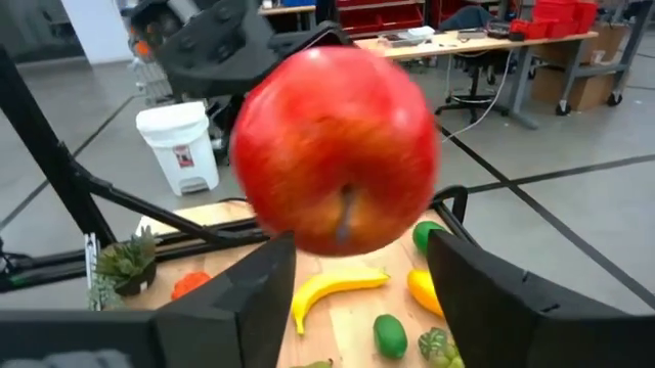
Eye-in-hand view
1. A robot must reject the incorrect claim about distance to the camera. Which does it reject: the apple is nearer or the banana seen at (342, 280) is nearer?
the banana is nearer
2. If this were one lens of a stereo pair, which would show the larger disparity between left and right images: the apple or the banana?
the apple
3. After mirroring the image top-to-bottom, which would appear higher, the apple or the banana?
the banana
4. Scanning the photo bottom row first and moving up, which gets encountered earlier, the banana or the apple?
the banana
